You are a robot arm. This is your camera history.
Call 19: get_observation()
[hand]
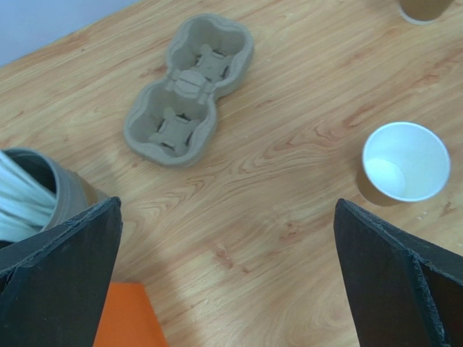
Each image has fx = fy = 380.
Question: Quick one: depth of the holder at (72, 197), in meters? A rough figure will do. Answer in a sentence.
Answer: Seen from the camera, the holder at (72, 197) lies at a depth of 0.37 meters.

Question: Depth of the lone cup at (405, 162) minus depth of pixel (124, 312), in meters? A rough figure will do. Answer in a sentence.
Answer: Relative to pixel (124, 312), the lone cup at (405, 162) is further back by 0.09 meters.

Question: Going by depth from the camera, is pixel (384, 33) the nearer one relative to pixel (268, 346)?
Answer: No.

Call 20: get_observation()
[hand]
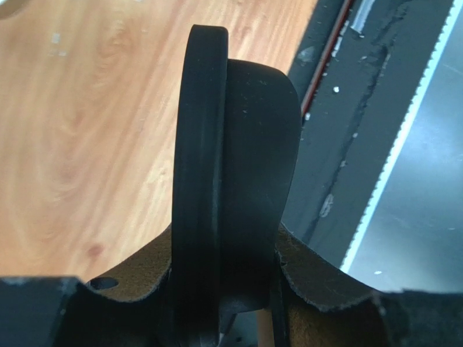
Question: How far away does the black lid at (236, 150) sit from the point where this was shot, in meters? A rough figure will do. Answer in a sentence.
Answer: Measured from the camera, the black lid at (236, 150) is 0.08 meters away.

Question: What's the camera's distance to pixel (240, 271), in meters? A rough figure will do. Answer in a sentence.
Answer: From the look of it, pixel (240, 271) is 0.08 meters from the camera.

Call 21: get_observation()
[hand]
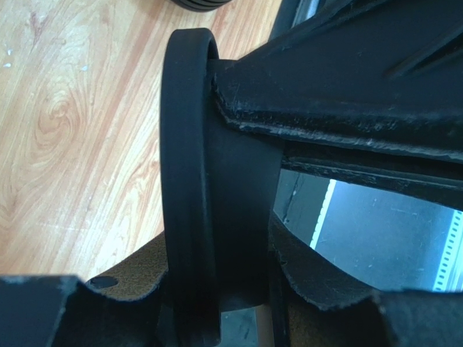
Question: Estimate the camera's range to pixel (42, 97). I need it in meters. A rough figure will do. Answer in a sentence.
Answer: Measured from the camera, pixel (42, 97) is 0.29 meters away.

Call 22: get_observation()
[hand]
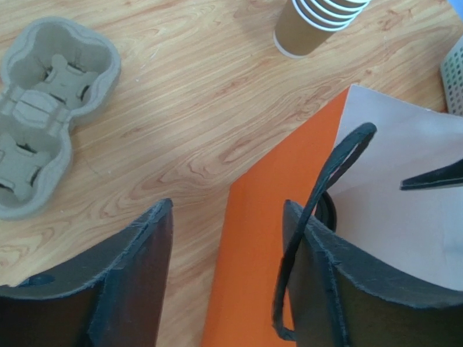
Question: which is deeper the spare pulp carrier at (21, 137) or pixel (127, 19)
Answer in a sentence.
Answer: Given the spare pulp carrier at (21, 137) and pixel (127, 19), the farther one from the lens is pixel (127, 19).

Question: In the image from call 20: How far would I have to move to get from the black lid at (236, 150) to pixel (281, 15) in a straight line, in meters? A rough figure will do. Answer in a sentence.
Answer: The vector from the black lid at (236, 150) to pixel (281, 15) has a length of 0.34 meters.

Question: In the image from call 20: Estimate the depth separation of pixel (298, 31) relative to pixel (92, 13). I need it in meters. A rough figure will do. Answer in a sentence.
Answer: Pixel (298, 31) is farther from the camera than pixel (92, 13) by 0.06 meters.

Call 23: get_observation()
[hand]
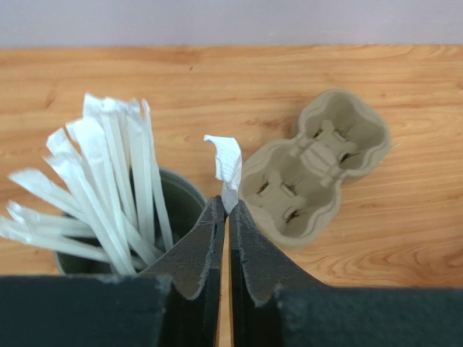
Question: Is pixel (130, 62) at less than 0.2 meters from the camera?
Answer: No.

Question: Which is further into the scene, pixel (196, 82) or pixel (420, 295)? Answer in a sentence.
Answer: Of pixel (196, 82) and pixel (420, 295), the more remote from the camera is pixel (196, 82).

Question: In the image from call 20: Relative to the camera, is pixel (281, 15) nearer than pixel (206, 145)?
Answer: No.

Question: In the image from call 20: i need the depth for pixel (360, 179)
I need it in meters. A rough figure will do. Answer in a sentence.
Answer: Looking through the camera, pixel (360, 179) is about 0.44 meters away.

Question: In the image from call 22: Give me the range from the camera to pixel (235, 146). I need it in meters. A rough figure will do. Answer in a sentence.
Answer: Pixel (235, 146) appears at a camera distance of 0.49 meters.

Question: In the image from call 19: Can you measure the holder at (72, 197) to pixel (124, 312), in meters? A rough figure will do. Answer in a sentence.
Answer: The segment joining the holder at (72, 197) and pixel (124, 312) has a length of 0.12 meters.

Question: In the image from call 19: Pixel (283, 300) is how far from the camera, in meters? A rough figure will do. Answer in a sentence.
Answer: Seen from the camera, pixel (283, 300) lies at a depth of 0.45 meters.

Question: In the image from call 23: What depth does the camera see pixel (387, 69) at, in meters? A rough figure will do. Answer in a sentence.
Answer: Seen from the camera, pixel (387, 69) lies at a depth of 0.58 meters.

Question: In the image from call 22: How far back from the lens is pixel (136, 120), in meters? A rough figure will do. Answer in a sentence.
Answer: From where the picture was taken, pixel (136, 120) is about 0.46 meters away.

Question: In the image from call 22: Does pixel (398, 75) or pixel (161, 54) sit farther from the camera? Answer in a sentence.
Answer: Out of pixel (398, 75) and pixel (161, 54), the one further from the camera is pixel (398, 75).

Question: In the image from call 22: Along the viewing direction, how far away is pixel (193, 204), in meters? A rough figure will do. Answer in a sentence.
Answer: The estimated depth of pixel (193, 204) from the camera is 0.45 meters.

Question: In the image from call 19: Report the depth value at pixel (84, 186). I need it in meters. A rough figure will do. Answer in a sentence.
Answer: From the look of it, pixel (84, 186) is 0.41 meters from the camera.

